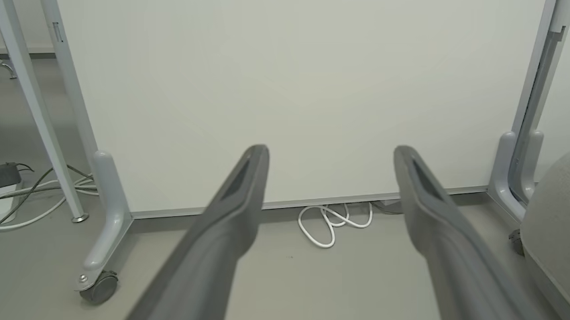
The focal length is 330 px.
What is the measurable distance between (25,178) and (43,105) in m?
0.44

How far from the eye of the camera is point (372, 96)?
2.293 ft

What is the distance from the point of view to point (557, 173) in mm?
507

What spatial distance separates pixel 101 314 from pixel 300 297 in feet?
1.25

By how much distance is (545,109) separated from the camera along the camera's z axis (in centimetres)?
70.9

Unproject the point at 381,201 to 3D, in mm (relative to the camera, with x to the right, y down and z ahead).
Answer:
(276, 121, 910)

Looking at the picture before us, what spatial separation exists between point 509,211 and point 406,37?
51.6 centimetres

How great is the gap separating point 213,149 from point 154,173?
0.15 m

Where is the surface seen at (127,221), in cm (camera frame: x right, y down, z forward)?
(-35.9, 14.2, 83.9)

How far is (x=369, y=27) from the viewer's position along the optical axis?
624 millimetres

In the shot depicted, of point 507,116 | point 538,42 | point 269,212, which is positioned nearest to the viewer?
point 538,42

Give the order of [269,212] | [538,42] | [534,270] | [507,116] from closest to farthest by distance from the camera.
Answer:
[534,270]
[538,42]
[507,116]
[269,212]

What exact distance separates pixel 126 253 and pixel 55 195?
1.305 feet

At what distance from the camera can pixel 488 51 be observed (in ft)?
2.10

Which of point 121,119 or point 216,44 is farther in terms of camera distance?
point 121,119

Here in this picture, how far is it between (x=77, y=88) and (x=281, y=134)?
1.356ft

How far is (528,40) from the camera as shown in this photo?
624mm

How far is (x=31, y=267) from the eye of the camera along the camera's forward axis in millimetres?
833

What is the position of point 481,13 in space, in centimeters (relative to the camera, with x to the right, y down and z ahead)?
(41.0, -30.7, 60.1)

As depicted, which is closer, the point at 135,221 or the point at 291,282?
the point at 291,282

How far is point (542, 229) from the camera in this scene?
0.53 meters

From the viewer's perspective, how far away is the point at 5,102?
1902 mm
